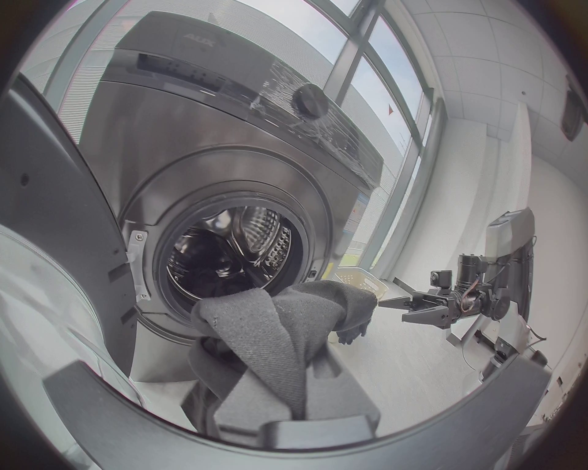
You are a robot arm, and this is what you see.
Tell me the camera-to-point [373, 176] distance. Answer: It's roughly 368 mm from the lens.
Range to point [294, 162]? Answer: 250 mm or so.
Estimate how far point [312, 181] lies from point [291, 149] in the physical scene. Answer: That's roughly 75 mm.
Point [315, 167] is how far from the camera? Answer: 274 mm.
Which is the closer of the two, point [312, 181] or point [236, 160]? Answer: It's point [236, 160].
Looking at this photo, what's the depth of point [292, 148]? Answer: Point [292, 148] sits about 234 mm away.
